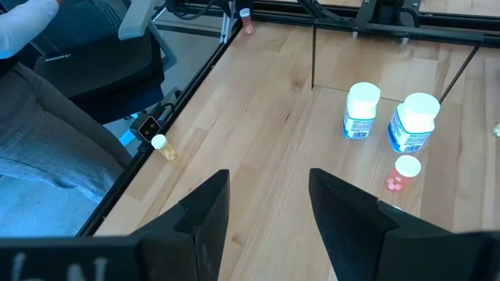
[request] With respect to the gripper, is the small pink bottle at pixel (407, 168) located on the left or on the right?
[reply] Right.
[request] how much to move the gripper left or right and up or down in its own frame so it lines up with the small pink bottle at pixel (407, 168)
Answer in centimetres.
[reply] Right 18.1cm / down 8.4cm.
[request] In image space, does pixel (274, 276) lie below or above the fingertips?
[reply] Below.
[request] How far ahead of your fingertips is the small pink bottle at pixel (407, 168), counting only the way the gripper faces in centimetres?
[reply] 17.4cm.
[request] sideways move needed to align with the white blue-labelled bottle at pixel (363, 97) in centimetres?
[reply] Right 14.5cm.
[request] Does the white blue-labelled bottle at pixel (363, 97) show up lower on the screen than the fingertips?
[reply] No.
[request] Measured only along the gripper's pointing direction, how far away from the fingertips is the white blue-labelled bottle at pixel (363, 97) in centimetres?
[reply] 24.3cm.
